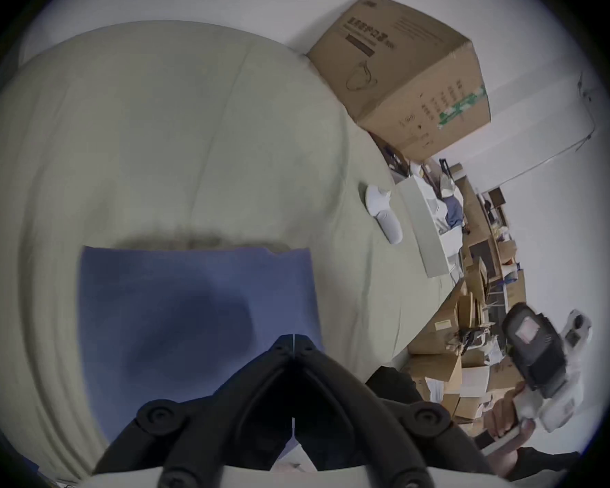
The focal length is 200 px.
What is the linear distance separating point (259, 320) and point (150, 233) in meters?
0.131

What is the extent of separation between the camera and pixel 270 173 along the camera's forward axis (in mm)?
247

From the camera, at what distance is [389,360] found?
26.8cm

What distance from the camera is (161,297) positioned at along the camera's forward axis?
0.119m

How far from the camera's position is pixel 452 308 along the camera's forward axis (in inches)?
33.60

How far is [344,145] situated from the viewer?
1.335 feet

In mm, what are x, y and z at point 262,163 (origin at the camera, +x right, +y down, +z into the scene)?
(-56, -109, 245)

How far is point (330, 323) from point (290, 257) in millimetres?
94

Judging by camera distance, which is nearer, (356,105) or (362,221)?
(362,221)

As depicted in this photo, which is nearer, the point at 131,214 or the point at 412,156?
the point at 131,214

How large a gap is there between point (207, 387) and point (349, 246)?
9.97 inches

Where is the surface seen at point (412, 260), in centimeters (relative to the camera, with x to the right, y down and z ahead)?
(25.4, 3.7, 41.9)

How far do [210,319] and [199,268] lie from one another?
1.71 inches

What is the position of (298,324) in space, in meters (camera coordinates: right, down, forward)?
(-0.007, 0.087, 0.197)

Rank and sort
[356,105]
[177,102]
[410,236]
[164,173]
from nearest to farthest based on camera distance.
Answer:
1. [164,173]
2. [177,102]
3. [410,236]
4. [356,105]

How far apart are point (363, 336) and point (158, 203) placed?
29.8cm

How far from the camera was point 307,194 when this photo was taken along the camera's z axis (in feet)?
0.895

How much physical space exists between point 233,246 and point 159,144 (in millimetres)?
156

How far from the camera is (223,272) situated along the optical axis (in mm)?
159

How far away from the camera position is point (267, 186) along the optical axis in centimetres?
23.6

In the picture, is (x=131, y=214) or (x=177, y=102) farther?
(x=177, y=102)

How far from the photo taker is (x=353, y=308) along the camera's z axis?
0.253 metres

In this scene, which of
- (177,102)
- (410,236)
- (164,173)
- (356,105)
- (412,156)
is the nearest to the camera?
(164,173)
